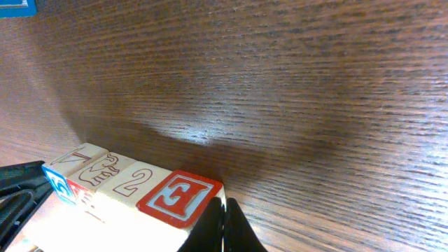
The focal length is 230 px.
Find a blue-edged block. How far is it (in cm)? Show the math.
Position in the image: (57, 179)
Endpoints: (50, 169), (72, 203)
Apparent span = √((72 − 50)² + (203 − 169)²) = 40 px
Physical span ≈ 2.5 cm
Depth = focal length × physical span / apparent span = 230 × 2.5 / 40 = 14.4 cm
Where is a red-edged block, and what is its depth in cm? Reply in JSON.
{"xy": [175, 202], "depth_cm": 9.8}
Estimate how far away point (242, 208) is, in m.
0.107
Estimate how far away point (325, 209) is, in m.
0.084
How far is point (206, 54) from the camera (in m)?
0.081
